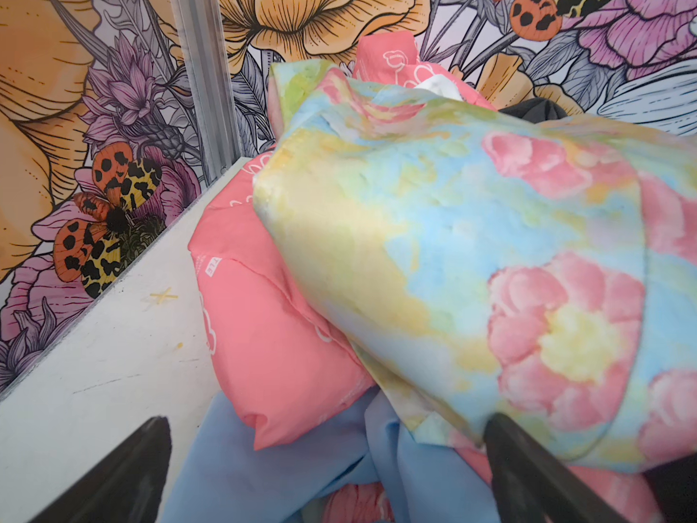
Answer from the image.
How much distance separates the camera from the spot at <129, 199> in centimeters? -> 33.3
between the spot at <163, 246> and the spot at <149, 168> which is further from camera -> spot at <149, 168>
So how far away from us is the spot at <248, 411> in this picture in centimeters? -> 14.3
